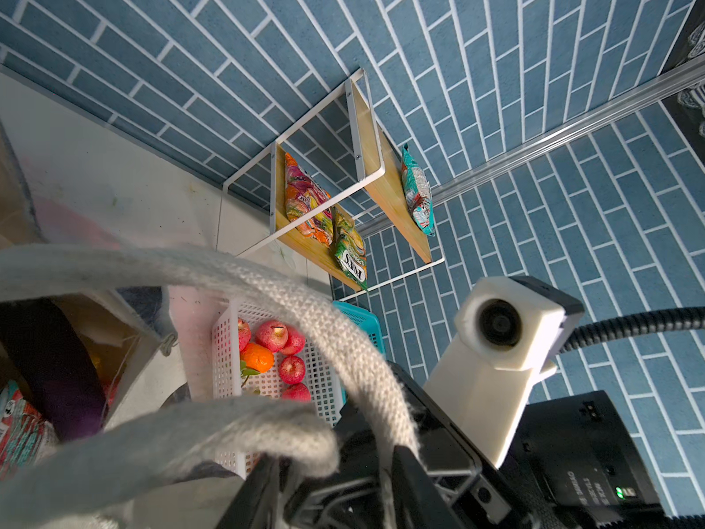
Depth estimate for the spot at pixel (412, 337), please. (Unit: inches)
32.3 in

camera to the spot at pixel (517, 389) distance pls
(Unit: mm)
135 mm

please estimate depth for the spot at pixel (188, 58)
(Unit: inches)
17.3 in

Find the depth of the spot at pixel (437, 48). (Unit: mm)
522 mm

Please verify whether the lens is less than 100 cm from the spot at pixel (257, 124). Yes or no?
yes

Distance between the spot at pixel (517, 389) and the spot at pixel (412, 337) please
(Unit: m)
0.704 m

